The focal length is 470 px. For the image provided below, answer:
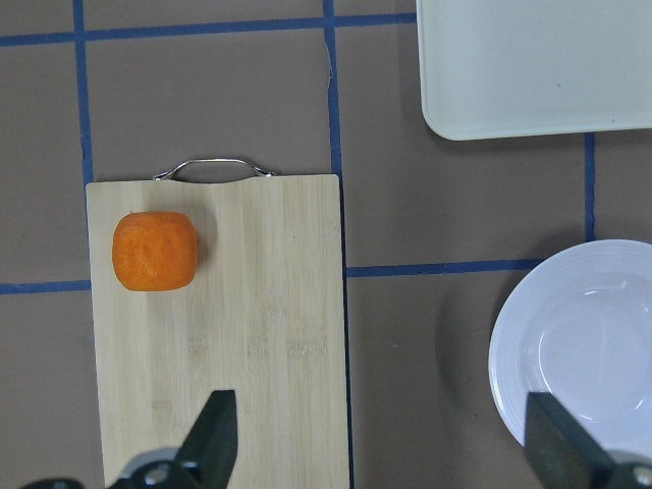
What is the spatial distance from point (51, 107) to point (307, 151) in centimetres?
25.3

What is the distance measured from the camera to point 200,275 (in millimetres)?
452

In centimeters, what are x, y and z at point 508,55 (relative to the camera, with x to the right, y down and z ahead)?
(16.9, -17.9, 44.2)

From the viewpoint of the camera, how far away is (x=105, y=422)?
18.26 inches

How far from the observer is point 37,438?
47.9 cm

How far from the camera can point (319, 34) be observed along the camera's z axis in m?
0.45

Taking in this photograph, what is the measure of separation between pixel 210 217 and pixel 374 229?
15.7cm

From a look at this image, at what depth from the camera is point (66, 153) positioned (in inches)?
18.14

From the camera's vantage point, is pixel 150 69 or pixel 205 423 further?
pixel 150 69

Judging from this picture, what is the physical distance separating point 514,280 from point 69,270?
437 mm

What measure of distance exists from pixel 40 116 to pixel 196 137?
6.10 inches

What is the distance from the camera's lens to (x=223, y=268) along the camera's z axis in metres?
0.45

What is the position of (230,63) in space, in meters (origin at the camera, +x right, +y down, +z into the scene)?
(-0.094, -0.175, 0.452)

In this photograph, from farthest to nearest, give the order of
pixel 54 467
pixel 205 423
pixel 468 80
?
pixel 54 467 > pixel 468 80 > pixel 205 423

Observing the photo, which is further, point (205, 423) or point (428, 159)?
point (428, 159)

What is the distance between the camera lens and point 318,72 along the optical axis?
1.476ft

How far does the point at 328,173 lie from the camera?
1.481 ft

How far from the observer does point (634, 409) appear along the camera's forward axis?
1.486ft

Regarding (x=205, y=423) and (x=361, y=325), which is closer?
(x=205, y=423)

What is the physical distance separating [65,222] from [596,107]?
1.712ft

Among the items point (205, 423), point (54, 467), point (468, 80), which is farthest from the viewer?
point (54, 467)

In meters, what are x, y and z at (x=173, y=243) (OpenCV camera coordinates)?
(-0.128, -0.002, 0.389)

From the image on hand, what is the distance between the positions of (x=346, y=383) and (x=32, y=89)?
0.42m
